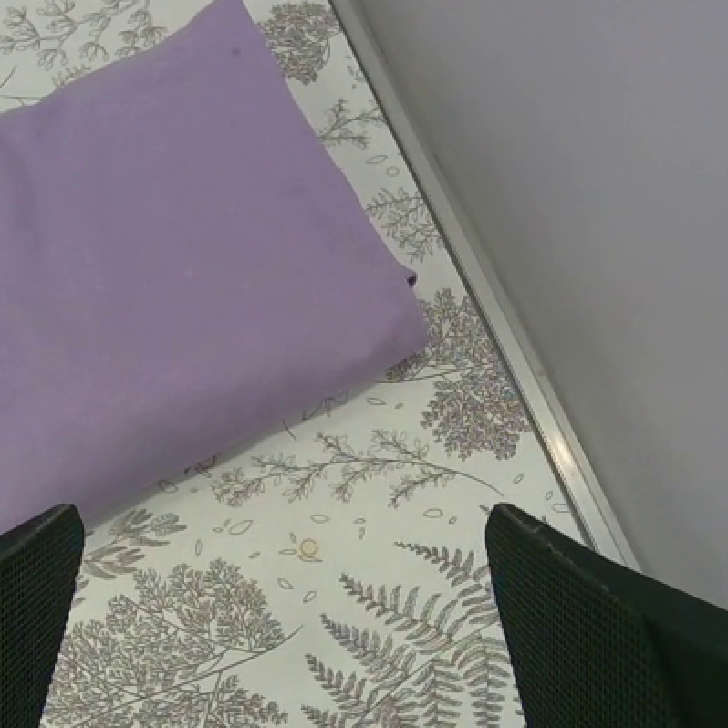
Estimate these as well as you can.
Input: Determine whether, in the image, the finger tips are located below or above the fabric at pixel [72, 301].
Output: Below.
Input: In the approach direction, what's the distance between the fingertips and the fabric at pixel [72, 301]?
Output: Roughly 17.4 centimetres.
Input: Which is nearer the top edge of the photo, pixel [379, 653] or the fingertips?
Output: The fingertips.
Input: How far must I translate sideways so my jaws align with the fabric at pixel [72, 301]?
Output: 9.9 centimetres to the left.
